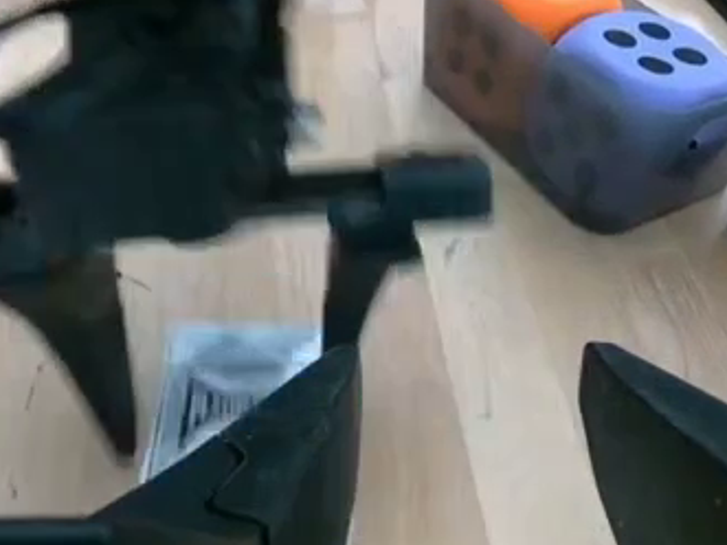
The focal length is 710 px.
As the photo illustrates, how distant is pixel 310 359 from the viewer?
0.298m

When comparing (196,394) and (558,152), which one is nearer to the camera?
(196,394)

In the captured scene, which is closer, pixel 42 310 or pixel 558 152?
pixel 42 310

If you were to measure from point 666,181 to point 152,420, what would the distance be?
26.3 centimetres

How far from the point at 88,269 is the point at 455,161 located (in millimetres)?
121

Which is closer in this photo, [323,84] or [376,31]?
[323,84]

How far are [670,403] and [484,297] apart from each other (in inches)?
9.87

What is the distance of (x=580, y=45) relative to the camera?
13.40 inches

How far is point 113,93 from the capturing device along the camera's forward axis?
0.162m

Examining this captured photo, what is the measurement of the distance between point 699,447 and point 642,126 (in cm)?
28.1

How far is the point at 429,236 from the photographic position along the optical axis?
0.355 m

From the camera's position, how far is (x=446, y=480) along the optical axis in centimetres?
26.5

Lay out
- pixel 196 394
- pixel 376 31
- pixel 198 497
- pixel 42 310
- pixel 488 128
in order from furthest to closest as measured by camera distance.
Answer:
pixel 376 31 > pixel 488 128 > pixel 196 394 > pixel 42 310 > pixel 198 497

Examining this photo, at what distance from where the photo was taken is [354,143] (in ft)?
1.325

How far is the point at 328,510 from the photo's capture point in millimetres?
81

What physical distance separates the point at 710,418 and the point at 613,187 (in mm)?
289

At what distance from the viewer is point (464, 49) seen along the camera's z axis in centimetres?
40.1

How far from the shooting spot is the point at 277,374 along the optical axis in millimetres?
292

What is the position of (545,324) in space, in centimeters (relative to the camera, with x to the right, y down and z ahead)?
(8.4, 2.3, 32.2)

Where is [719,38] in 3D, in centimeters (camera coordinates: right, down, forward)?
(28.2, -18.5, 53.9)

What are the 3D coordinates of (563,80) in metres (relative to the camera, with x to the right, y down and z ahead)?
(0.099, -0.095, 0.344)

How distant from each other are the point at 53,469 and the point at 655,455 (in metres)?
0.234

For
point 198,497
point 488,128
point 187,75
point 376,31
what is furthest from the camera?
point 376,31
